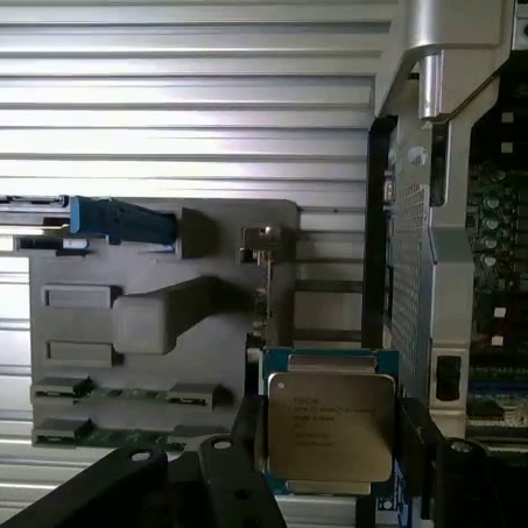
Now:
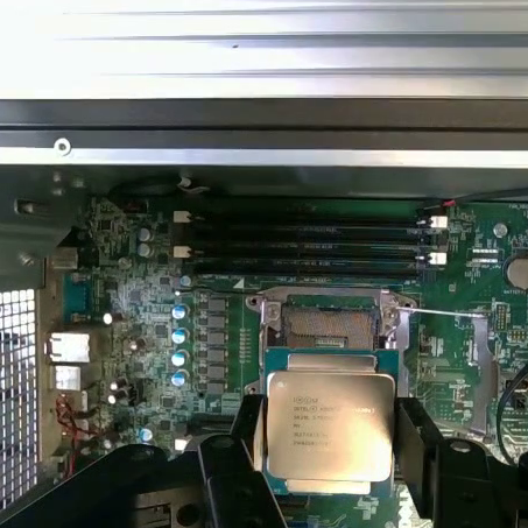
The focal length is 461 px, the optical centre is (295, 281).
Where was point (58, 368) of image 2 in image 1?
hidden
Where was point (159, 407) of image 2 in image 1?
hidden
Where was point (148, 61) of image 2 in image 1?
out of view
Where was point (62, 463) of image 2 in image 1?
hidden
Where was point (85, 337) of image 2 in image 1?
hidden
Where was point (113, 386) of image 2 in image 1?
hidden
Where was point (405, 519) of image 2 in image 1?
out of view
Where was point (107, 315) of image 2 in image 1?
hidden
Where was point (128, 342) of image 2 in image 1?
hidden
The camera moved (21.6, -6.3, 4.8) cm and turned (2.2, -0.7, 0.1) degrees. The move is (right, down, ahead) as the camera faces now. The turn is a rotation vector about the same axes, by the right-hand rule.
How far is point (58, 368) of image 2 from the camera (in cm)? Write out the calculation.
Same point in image 1: hidden, so can't triangulate
Depth by eye ≈ 26.4 cm
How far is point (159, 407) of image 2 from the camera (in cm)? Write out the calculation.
Same point in image 1: hidden, so can't triangulate
Depth by eye ≈ 29.1 cm
